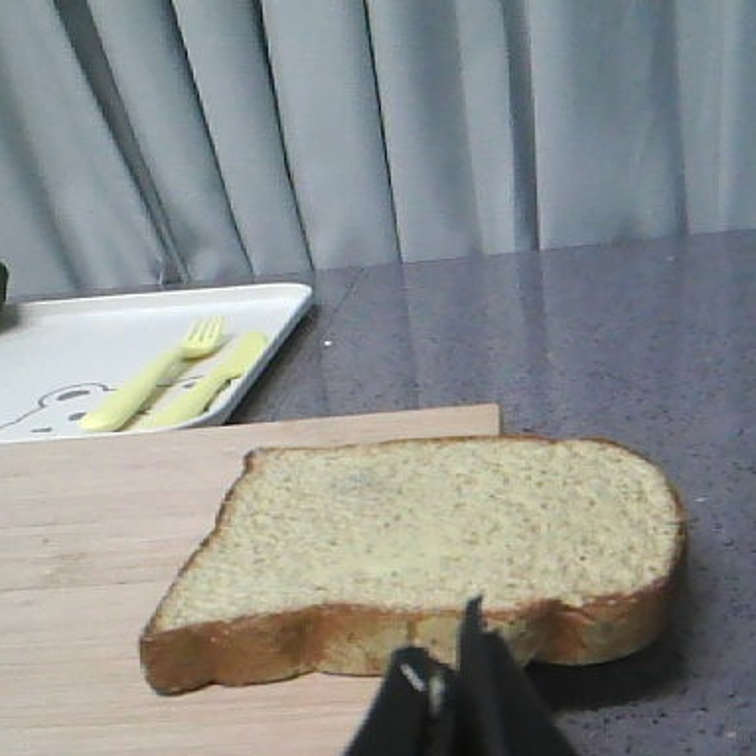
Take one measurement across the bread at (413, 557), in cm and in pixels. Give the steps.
Real size ≈ 13.9 cm
Edge pixels: (180, 574), (684, 538)
Size in pixels = √((684 - 180)² + (574 - 538)²) = 505 px
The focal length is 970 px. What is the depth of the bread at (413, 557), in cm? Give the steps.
Distance = focal length · real size / size in pixels = 970 · 13.9 / 505 = 26.7 cm
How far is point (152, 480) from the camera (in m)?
0.377
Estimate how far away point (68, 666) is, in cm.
26.8
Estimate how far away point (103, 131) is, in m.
0.722
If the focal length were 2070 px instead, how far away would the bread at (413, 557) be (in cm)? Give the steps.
Distance = focal length · real size / size in pixels = 2070 · 13.9 / 505 = 57.0 cm
